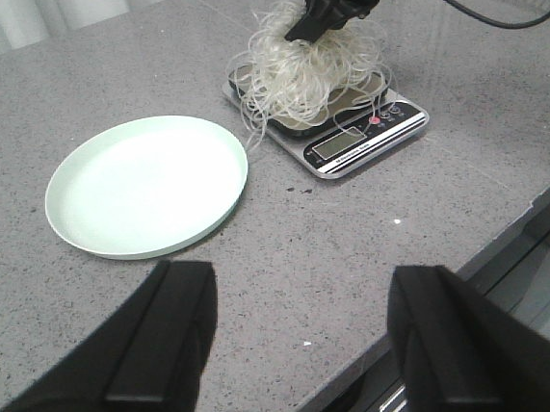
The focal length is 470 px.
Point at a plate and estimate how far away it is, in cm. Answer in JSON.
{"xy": [145, 188], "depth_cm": 45.2}
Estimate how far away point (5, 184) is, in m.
0.47
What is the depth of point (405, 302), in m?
0.10
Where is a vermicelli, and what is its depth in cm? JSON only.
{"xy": [304, 66], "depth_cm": 45.7}
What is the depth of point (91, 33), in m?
0.70
